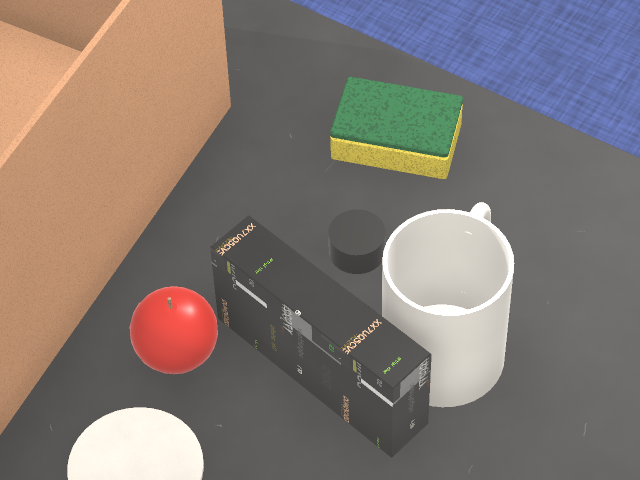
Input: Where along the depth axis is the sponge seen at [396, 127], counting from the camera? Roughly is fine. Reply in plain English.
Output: Close to 143 cm.
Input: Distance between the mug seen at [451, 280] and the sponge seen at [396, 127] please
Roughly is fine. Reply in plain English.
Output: Best guess: 14 cm.
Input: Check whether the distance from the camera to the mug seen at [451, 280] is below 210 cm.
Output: yes
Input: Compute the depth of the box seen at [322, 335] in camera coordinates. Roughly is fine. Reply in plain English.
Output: 126 cm.
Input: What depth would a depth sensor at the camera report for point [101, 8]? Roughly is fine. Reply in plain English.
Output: It's roughly 147 cm from the lens.
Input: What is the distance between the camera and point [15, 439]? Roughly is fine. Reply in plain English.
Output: 132 cm.
